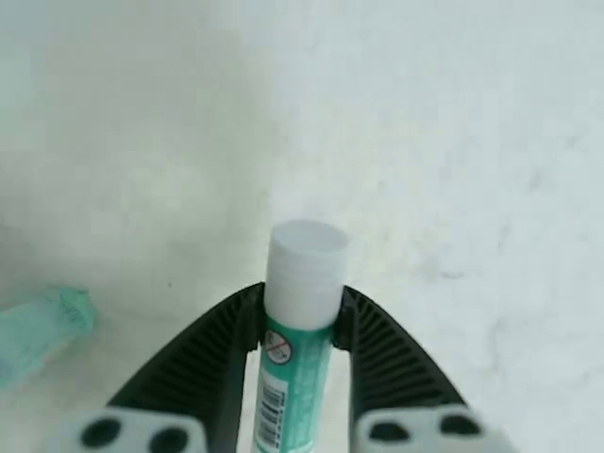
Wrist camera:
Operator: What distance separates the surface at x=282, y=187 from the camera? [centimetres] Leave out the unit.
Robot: 18.3
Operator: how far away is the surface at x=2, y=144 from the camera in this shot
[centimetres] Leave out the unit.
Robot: 17.8
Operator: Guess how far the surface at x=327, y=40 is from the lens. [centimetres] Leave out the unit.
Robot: 16.7
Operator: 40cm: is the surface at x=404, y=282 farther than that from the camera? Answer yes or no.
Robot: No
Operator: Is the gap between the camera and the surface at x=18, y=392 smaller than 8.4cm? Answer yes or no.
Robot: No
